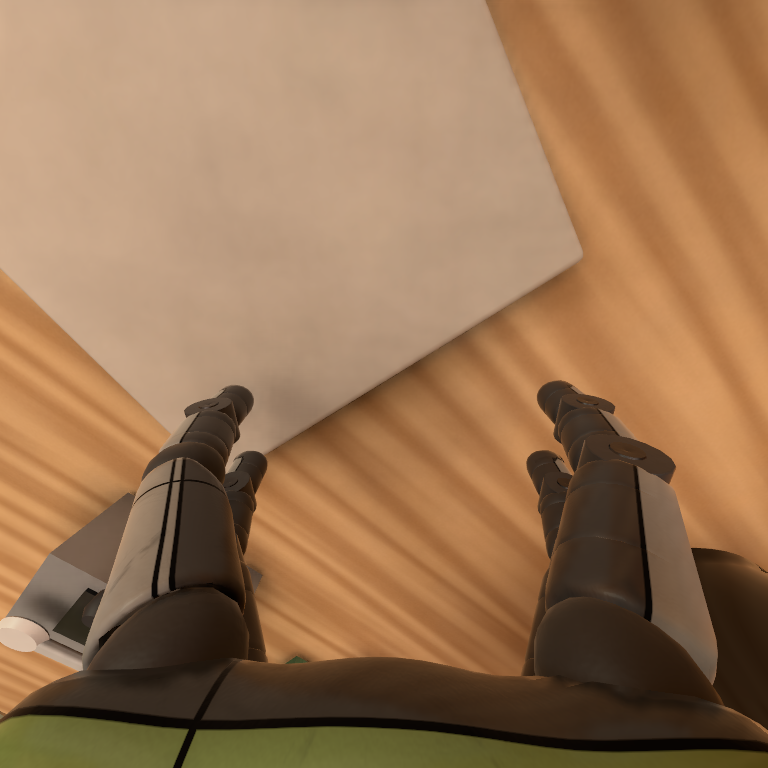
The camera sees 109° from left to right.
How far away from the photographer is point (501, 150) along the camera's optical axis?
0.391ft

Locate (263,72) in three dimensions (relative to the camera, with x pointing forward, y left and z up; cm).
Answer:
(11.3, 5.0, 13.0)

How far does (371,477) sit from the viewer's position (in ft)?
0.665

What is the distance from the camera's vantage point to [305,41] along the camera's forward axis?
10.9cm

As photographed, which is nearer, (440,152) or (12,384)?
(440,152)

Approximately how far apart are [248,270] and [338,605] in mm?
293

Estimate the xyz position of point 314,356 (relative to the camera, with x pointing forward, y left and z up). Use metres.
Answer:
(0.155, 0.040, 0.016)

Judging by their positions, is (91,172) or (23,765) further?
(91,172)

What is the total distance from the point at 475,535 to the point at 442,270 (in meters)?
0.203

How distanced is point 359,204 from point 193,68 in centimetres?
8.5

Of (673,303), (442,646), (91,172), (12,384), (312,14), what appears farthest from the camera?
(442,646)

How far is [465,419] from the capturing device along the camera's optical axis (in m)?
0.183

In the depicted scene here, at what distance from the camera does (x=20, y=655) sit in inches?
12.05

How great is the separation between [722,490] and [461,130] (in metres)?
0.292

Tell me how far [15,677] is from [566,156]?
729mm

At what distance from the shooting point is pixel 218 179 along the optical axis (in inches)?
5.00

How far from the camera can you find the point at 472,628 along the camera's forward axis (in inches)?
10.19

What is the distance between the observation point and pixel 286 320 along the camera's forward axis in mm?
148

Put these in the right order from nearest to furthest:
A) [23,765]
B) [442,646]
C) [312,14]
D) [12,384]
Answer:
[23,765]
[312,14]
[12,384]
[442,646]

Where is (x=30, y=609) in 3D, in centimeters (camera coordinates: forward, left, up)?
(18.6, 24.3, -15.5)

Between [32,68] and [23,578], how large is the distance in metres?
0.403

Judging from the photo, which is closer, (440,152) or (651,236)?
(440,152)

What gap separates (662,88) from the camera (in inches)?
4.83
